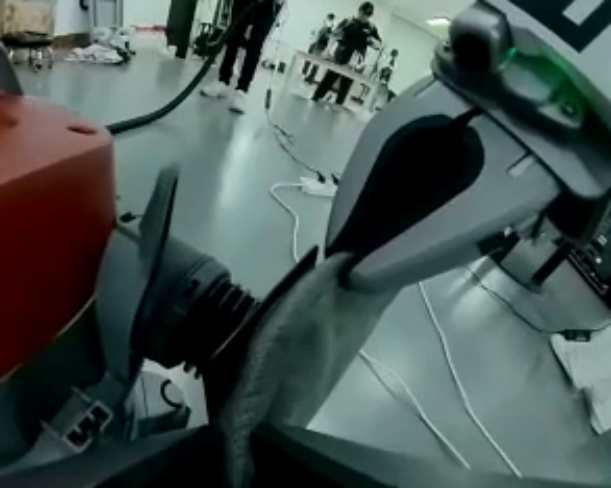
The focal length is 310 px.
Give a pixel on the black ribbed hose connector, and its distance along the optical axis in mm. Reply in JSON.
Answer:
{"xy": [190, 309], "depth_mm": 125}

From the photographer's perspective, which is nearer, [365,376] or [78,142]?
[78,142]

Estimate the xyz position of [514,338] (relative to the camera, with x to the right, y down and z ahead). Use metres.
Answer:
(0.808, 0.339, 1.114)

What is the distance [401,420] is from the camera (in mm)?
613

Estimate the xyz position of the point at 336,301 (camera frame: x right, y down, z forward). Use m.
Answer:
(0.016, 0.028, 0.156)

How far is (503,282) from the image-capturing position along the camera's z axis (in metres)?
1.509

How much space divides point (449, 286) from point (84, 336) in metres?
1.253

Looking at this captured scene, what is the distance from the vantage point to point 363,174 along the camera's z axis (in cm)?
16.5

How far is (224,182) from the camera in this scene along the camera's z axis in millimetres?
1104

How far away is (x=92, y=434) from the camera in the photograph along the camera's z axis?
10.2cm

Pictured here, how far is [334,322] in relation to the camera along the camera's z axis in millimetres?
158

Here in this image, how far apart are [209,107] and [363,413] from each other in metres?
1.879

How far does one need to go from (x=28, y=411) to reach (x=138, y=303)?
66mm

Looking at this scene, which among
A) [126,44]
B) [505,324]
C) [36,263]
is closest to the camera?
[36,263]

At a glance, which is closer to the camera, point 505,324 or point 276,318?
point 276,318

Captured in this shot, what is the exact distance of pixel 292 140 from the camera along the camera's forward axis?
6.087 ft

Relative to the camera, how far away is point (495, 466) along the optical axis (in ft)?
1.980

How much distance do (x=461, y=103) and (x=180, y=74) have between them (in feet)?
9.355
